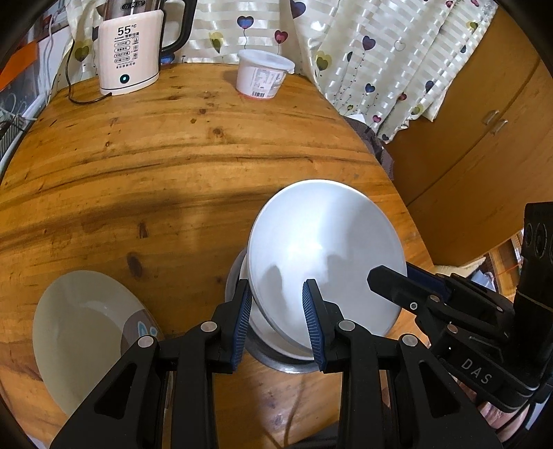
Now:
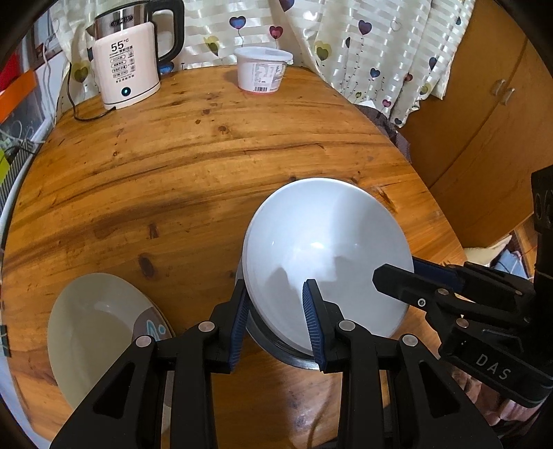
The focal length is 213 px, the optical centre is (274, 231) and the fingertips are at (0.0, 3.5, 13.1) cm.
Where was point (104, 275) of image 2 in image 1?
[94, 273]
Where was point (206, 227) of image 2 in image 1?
[196, 232]
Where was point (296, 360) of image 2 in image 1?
[276, 363]
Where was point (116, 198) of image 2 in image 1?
[106, 192]
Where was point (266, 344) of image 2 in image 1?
[251, 347]
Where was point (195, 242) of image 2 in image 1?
[185, 246]
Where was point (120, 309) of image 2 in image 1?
[110, 309]
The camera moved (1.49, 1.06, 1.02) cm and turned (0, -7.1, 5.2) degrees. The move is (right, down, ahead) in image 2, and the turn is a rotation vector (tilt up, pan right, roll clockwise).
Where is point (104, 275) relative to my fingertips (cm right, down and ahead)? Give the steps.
In image 1: (94, 273)
Lens distortion: large, but it mostly cancels out here
With the camera's turn undone = (94, 273) rotated by (0, 7.1, -5.2) degrees = (139, 283)
Disparity in x = 139 - 104 = 35 px
Pixels from centre = 139 - 274 = -135 px
Depth = (focal length · move right - pixels from centre · move ahead) / disparity = (213 · 1.49 - (-135) · 1.02) / 35 = (317.37 - (-137.7)) / 35 = 455.07 / 35 = 13.0 cm
Right of the camera ≈ -13.9 cm
Down from the camera ≈ 3.6 cm
Offset = (right, down, depth) - fingertips = (-13.9, 3.6, 13.0) - (0.0, 3.5, 13.1) = (-13.9, 0.1, -0.1) cm
Between the fingers? no
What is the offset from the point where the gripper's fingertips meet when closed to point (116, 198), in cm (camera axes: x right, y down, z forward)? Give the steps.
In image 1: (106, 192)
Lens distortion: too large to triangulate
Estimated depth ≈ 20.5 cm
Right of the camera ≈ -19.3 cm
Down from the camera ≈ -4.1 cm
Offset = (right, down, depth) - fingertips = (-19.3, -4.1, 20.5) - (0.0, 3.5, 13.1) = (-19.3, -7.6, 7.4) cm
Between the fingers? no
